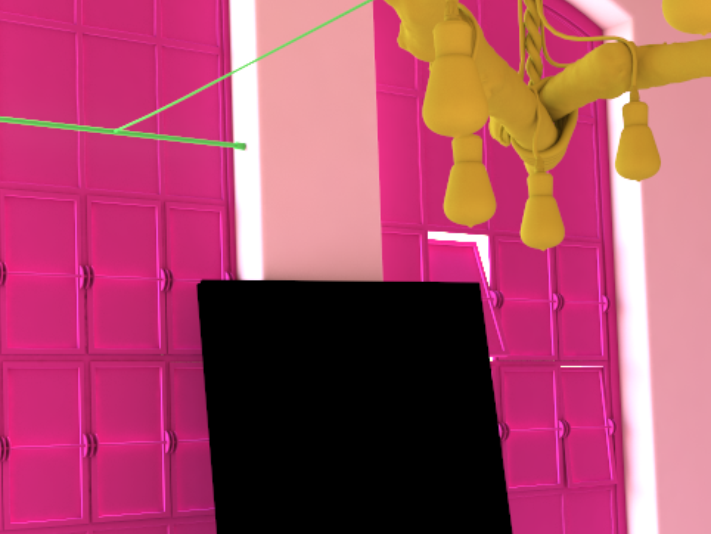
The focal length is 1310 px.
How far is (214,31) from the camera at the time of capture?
515cm

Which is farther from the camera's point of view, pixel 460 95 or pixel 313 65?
pixel 313 65

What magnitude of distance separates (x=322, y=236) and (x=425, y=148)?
2.80ft

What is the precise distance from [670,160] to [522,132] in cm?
337

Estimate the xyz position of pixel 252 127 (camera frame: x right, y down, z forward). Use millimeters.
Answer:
(-383, -522, 4981)

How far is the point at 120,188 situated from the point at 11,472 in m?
1.10

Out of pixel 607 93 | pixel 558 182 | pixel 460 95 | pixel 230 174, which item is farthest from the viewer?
pixel 558 182

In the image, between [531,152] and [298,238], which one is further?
[298,238]

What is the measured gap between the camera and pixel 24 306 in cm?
458

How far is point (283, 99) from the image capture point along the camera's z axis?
198 inches

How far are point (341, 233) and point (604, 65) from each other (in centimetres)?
224

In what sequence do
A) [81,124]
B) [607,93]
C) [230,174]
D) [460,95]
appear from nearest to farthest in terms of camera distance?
[460,95] → [607,93] → [81,124] → [230,174]

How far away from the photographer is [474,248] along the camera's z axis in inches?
230

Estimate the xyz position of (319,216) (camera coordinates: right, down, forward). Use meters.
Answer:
(-0.14, -0.19, 5.05)

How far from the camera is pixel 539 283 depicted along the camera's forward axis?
19.5 feet

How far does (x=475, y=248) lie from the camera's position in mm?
5850

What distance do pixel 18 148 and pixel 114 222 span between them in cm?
42

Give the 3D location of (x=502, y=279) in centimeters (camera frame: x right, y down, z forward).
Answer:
(66, 6, 582)

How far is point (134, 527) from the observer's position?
15.4ft

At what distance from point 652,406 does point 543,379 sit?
0.54 m

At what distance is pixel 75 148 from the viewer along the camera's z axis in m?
4.76

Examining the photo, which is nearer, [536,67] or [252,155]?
[536,67]

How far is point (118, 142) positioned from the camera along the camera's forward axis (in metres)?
4.86
